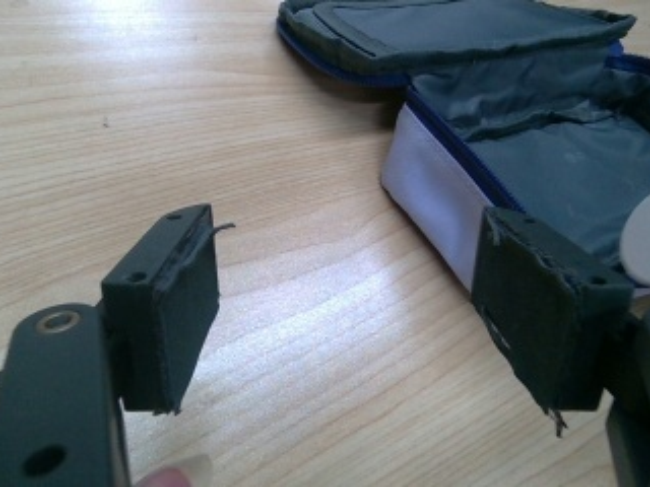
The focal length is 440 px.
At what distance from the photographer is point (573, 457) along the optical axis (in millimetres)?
159

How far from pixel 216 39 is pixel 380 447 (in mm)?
213

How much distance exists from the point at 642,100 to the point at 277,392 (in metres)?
0.30

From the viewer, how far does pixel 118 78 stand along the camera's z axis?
0.20 m

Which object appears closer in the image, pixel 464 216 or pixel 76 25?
pixel 464 216

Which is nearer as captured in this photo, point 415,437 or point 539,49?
point 415,437

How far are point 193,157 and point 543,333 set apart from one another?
0.501 feet

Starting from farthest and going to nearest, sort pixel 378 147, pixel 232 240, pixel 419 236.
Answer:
1. pixel 378 147
2. pixel 419 236
3. pixel 232 240

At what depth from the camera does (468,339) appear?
174 millimetres

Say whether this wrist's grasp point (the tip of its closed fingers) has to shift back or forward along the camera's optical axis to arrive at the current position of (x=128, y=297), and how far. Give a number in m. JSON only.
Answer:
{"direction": "back", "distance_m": 0.036}

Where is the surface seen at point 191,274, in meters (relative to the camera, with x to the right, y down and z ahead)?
(-0.027, 0.006, 0.088)

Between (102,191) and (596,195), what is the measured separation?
0.24 meters

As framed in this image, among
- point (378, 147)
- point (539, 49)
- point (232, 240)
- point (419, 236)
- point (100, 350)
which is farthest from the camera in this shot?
point (539, 49)

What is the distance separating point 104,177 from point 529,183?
7.88 inches

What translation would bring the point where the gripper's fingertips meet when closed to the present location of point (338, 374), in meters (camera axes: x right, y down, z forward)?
(0.001, 0.050, 0.044)

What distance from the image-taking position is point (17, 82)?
0.18m

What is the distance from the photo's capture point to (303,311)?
0.16 metres

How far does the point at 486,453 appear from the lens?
151 millimetres

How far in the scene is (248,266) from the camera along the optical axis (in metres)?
0.17

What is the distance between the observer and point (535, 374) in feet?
0.27

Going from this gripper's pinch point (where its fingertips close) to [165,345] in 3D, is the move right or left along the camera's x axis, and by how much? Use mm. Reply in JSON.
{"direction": "left", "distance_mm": 31}

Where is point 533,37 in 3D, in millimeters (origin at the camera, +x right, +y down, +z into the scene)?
(115, -114, 244)

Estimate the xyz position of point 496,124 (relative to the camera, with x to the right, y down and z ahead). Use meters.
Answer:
(0.095, -0.066, 0.245)

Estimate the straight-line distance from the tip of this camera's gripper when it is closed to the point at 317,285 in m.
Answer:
0.07

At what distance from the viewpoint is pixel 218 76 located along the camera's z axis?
0.719 ft

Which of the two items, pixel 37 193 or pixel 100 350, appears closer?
pixel 100 350

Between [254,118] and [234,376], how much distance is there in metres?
0.12
